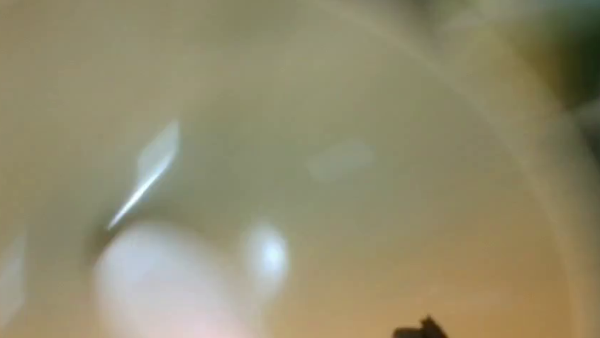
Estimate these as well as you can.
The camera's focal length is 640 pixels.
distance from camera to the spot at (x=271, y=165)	24 centimetres
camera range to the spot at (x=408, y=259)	24 centimetres
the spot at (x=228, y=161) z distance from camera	24 centimetres
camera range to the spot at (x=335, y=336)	24 centimetres
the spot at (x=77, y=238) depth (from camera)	24 centimetres
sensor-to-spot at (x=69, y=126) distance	22 centimetres
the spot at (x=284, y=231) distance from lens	25 centimetres
